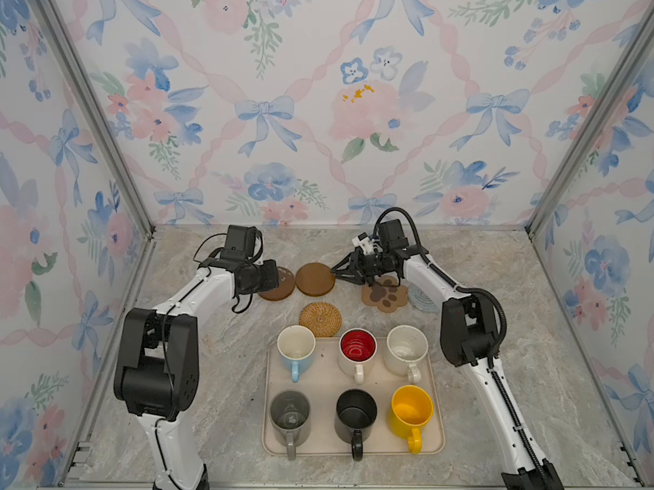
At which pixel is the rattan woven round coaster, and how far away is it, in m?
(323, 319), 1.022 m
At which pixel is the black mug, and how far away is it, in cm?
(355, 417), 86.6 cm
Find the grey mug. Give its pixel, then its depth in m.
(290, 413), 0.842 m
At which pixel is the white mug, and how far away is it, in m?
(407, 345), 0.935 m
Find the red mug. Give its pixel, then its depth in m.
(357, 347), 0.946 m
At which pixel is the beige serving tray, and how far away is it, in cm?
(324, 379), 93.0 cm
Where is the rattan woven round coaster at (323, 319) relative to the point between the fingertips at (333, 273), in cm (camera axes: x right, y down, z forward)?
-2.8, 11.5, -8.7
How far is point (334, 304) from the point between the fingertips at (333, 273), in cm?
9.4
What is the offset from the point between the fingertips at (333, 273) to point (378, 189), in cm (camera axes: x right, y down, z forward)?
13.1, -24.4, 5.4
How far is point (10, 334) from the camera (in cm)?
70.0
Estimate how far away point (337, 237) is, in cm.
121.0
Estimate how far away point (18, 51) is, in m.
0.740
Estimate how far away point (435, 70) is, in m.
0.905
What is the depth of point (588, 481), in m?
0.796
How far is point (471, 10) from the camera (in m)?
0.819
